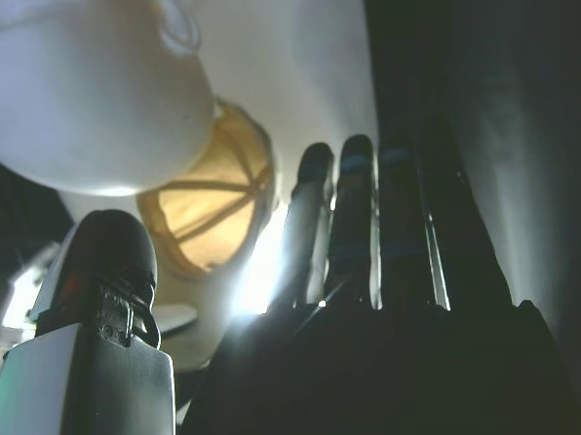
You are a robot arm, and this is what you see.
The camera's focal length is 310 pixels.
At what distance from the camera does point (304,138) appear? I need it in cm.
46.5 centimeters.
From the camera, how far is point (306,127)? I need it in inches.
18.0 inches.
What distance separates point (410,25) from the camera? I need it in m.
0.379 meters.
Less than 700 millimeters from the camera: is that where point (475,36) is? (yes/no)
Yes.
